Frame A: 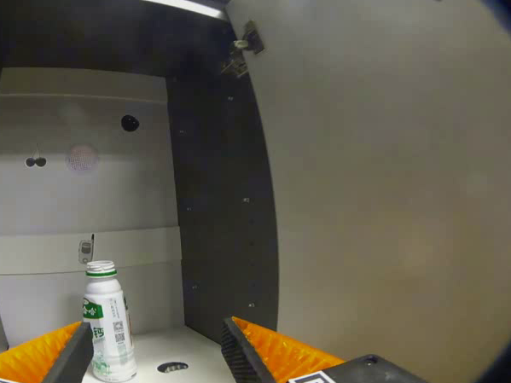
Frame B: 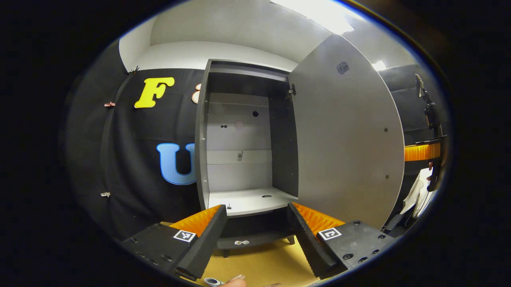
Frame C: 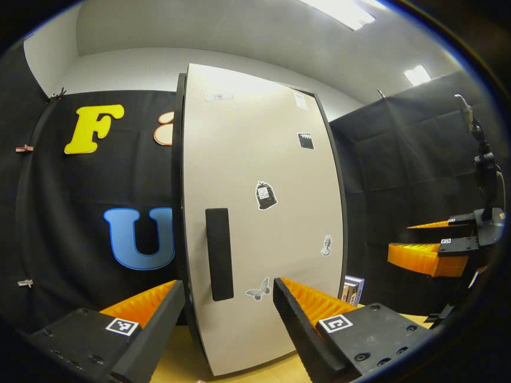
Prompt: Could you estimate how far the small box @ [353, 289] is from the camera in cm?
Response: 55.7 cm

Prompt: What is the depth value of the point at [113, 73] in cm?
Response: 75.1 cm

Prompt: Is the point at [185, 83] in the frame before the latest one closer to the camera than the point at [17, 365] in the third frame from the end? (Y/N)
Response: N

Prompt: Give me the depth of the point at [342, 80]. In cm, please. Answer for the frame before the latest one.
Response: 24.7 cm

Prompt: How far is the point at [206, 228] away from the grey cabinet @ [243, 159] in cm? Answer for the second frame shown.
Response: 59.0 cm

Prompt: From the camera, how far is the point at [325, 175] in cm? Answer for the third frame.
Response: 42.4 cm

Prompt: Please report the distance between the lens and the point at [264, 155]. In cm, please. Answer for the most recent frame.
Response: 36.0 cm

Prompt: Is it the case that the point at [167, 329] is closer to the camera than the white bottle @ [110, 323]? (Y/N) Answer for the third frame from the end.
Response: N

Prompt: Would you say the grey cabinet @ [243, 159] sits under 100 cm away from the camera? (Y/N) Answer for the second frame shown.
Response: Y

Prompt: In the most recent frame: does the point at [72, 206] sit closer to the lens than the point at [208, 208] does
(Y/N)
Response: N

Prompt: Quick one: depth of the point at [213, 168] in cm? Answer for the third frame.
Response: 31.0 cm

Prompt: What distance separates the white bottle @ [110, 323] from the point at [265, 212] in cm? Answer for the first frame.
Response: 24.7 cm

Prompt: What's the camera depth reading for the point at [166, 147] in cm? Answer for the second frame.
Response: 68.0 cm

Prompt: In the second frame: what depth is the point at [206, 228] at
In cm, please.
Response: 8.6 cm

